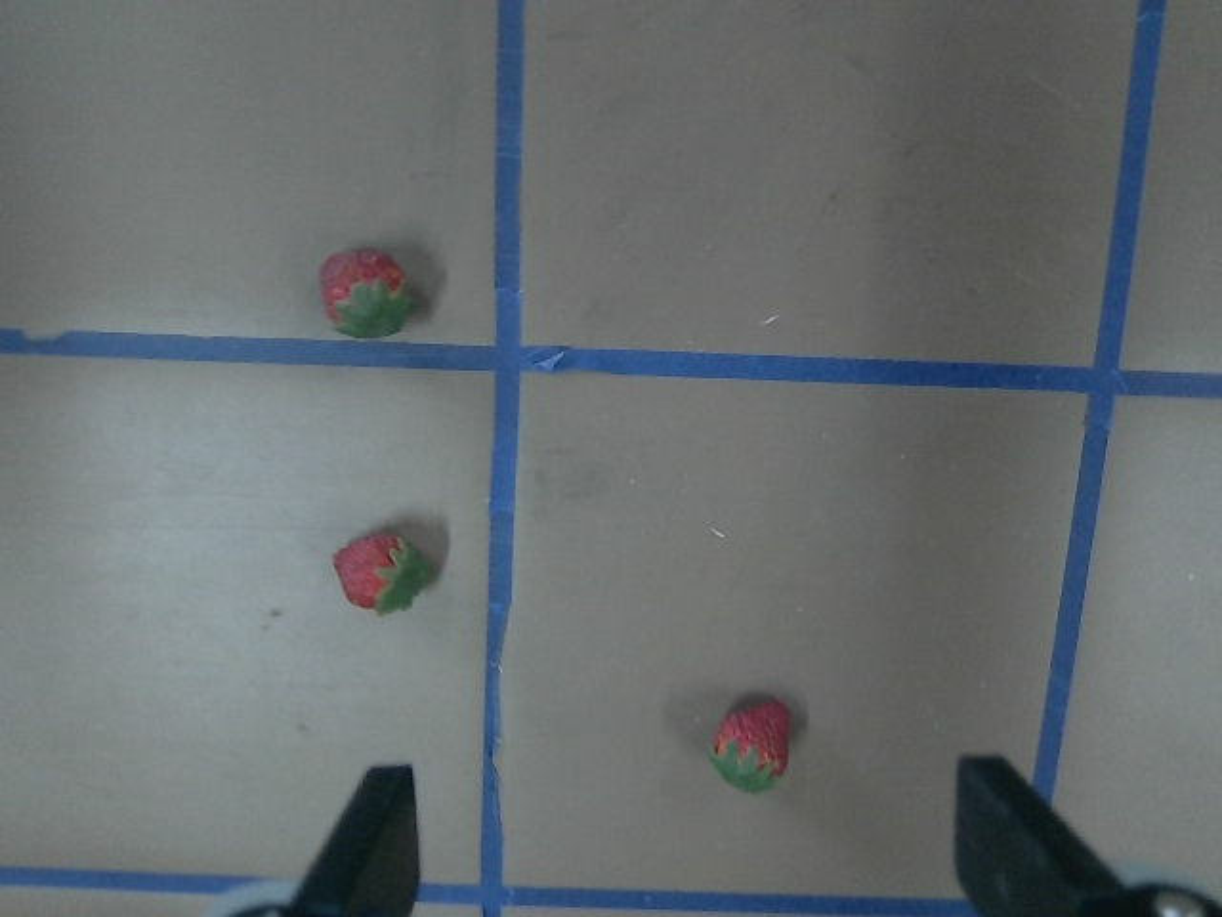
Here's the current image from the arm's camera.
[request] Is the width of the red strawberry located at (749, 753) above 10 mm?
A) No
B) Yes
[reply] B) Yes
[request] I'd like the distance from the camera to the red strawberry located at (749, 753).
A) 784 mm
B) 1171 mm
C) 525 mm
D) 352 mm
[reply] D) 352 mm
